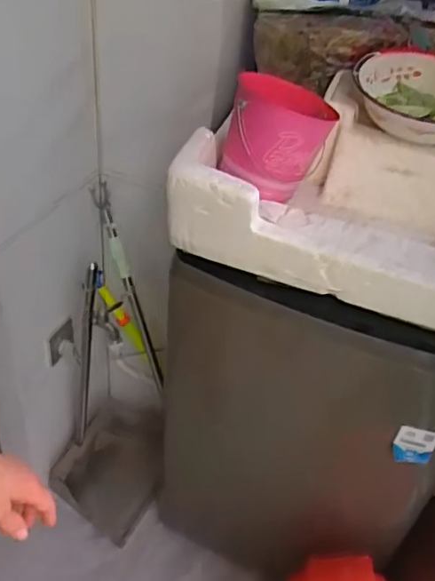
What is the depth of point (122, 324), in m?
1.377
